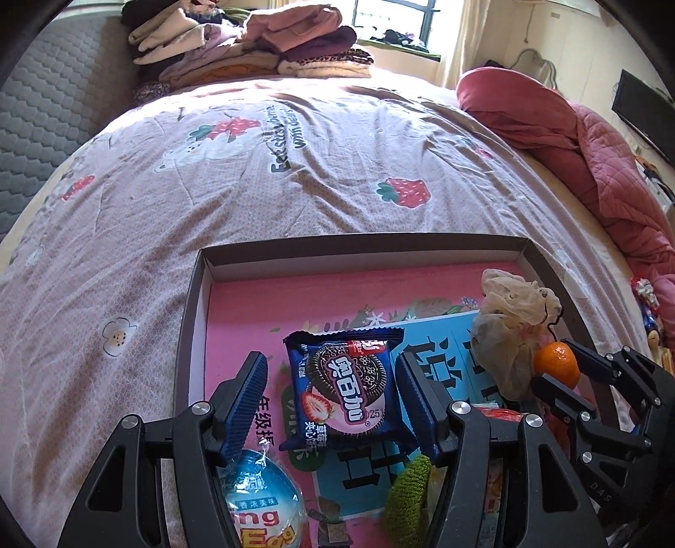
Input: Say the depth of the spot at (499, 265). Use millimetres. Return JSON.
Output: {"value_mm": 215}
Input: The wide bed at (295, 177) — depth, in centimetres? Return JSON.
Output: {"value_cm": 25.8}
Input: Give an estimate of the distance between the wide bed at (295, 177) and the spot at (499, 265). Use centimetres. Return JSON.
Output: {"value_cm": 22.6}
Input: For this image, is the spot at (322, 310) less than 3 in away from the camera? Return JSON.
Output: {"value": false}
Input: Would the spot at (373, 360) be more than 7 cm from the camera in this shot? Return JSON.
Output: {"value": true}
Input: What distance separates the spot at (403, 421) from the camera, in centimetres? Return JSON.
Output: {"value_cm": 11.0}
